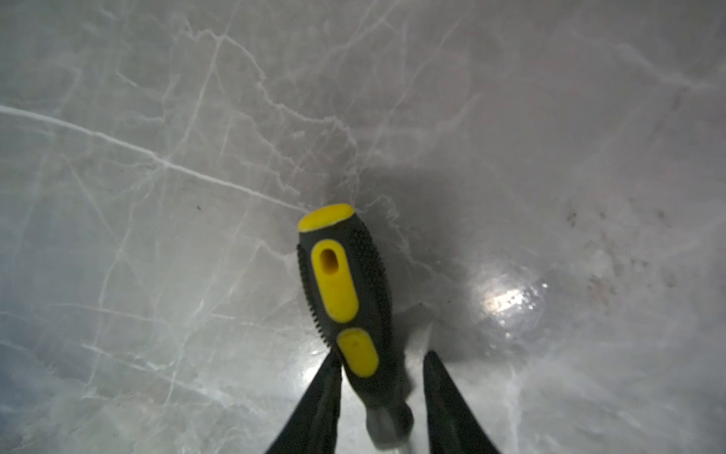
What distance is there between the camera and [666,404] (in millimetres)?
90

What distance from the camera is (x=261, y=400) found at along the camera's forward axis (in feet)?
0.370

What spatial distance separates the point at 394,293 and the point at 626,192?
81 mm

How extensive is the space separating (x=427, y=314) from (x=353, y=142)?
65mm

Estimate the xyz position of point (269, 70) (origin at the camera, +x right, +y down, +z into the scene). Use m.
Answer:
(-0.037, -0.047, 0.086)

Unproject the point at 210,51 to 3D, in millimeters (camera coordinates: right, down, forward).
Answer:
(-58, -54, 88)

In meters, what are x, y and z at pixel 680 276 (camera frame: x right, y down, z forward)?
(0.098, 0.018, 0.082)

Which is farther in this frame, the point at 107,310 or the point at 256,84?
the point at 107,310

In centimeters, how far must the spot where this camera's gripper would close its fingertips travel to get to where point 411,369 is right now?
1.6

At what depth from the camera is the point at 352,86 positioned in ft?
0.276

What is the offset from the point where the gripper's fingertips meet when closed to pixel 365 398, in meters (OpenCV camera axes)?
(-0.003, 0.006, -0.009)

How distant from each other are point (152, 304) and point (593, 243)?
0.173 metres

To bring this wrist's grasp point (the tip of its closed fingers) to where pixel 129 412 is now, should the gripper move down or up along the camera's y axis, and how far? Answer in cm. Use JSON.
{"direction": "down", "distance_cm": 3.8}

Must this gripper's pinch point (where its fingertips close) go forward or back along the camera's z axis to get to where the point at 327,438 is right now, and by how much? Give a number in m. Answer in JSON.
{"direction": "back", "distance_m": 0.017}

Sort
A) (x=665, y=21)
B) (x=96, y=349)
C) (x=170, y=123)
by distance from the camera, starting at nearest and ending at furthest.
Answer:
(x=665, y=21) < (x=170, y=123) < (x=96, y=349)

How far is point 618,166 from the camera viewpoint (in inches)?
3.10

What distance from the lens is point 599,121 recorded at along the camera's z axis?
0.253 ft

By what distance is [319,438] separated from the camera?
0.067 metres

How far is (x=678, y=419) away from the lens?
0.298 ft

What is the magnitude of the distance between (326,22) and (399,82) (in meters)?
0.030

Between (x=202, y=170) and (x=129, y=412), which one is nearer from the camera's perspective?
(x=202, y=170)

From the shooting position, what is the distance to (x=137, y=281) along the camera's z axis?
109 mm

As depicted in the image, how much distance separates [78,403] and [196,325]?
0.278 ft

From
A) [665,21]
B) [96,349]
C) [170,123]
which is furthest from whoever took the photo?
[96,349]

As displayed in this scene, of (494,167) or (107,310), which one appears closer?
(494,167)

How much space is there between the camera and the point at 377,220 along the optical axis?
0.300 ft

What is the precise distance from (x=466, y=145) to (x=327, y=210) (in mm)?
49
